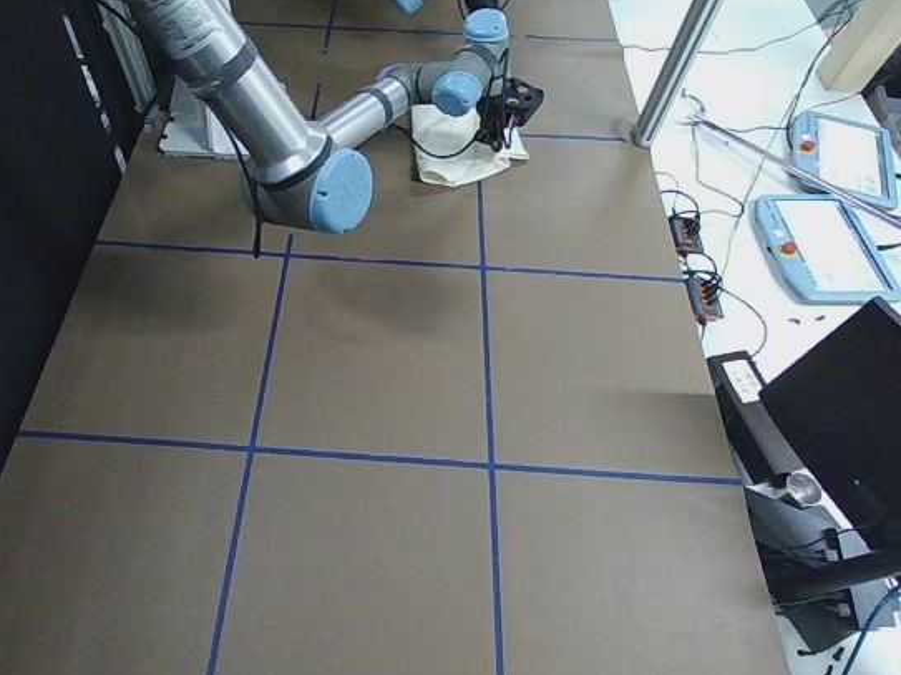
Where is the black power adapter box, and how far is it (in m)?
(762, 450), 1.067 m
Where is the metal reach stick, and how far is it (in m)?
(782, 160), 1.530 m
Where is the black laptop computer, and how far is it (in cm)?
(837, 408), 87.6 cm
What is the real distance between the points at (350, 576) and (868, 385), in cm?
75.8
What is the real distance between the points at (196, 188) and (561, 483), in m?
0.946
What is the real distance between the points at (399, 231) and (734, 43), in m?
1.330
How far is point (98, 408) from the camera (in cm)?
105.7
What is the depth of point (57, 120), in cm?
116.5
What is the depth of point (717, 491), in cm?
97.6
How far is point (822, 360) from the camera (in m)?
0.886
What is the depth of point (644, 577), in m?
0.909
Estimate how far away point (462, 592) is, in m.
0.897
